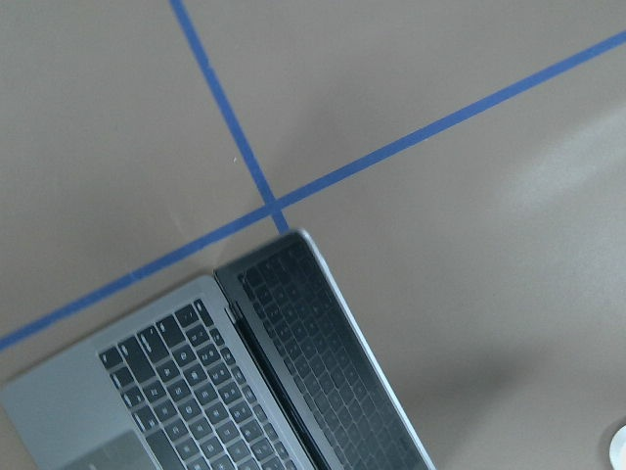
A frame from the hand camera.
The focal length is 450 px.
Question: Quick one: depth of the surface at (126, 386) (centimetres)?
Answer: 39.4

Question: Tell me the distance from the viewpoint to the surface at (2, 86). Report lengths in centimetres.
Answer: 39.2

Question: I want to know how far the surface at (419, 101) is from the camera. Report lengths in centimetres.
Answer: 40.3

